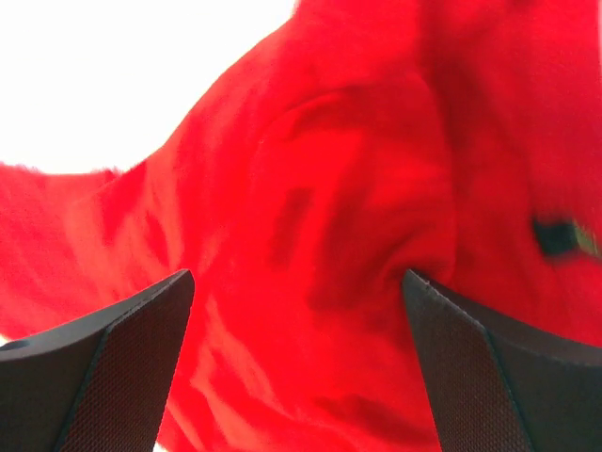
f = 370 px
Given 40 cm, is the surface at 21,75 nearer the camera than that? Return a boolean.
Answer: true
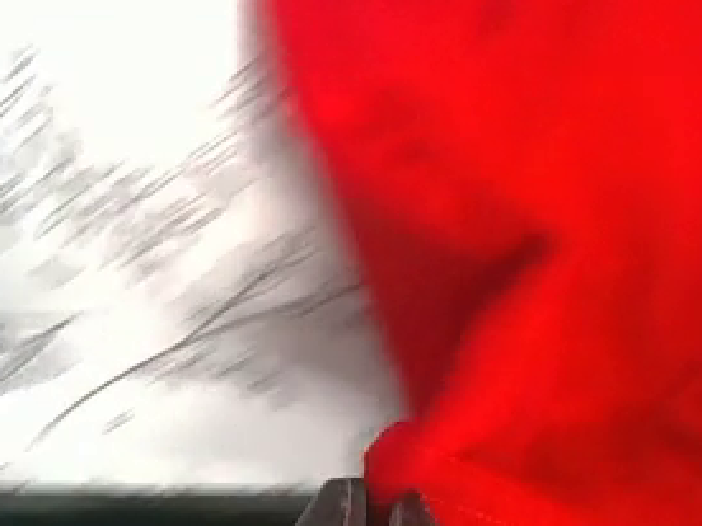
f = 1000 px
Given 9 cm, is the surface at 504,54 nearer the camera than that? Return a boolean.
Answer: false
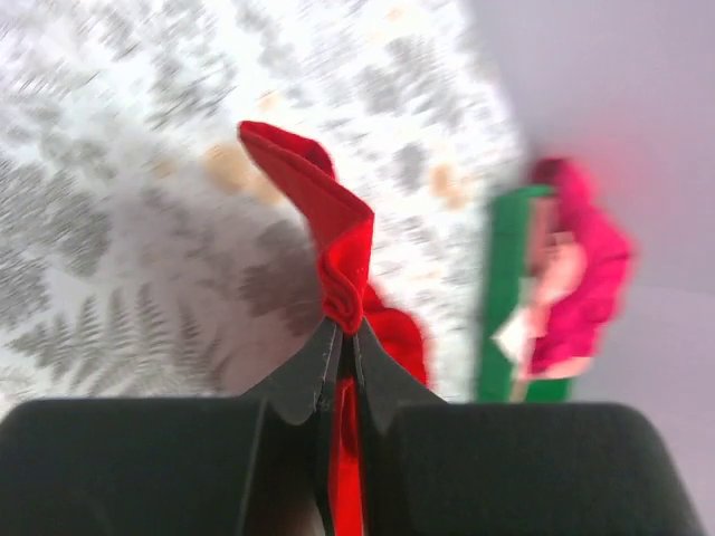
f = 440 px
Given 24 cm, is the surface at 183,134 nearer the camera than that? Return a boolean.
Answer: false
